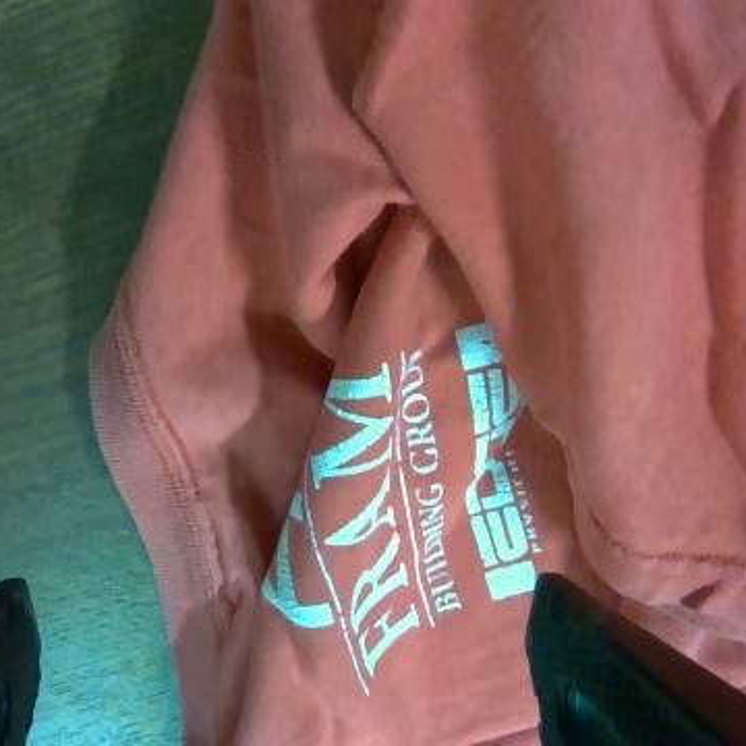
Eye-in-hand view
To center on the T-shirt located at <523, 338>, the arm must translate right.
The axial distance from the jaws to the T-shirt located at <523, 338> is 0.07 meters.
